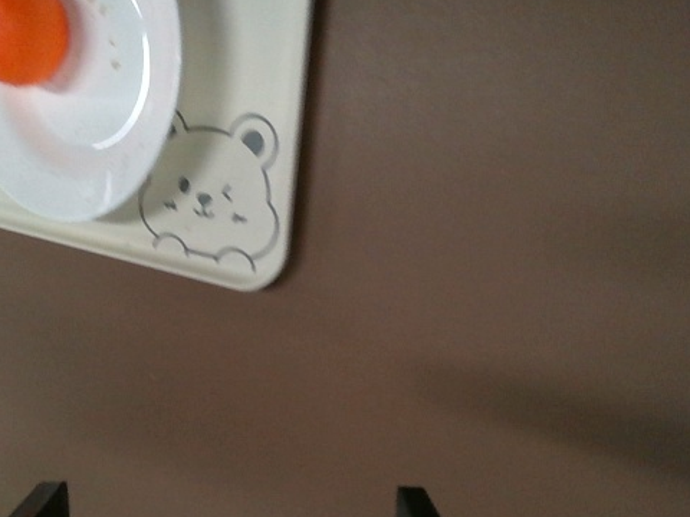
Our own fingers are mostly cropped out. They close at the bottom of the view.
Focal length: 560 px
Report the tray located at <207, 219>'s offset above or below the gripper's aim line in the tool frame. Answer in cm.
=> up 8.7 centimeters
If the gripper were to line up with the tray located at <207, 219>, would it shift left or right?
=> left
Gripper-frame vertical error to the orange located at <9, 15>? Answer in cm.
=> up 21.9 centimeters
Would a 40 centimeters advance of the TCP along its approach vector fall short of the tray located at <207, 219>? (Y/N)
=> N
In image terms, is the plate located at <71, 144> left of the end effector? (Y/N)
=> Y
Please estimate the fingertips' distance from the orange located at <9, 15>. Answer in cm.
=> about 35.2 centimeters
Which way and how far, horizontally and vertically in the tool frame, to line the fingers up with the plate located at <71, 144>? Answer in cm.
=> left 14.3 centimeters and up 14.6 centimeters
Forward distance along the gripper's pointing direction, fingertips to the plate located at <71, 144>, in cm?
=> about 28.5 centimeters
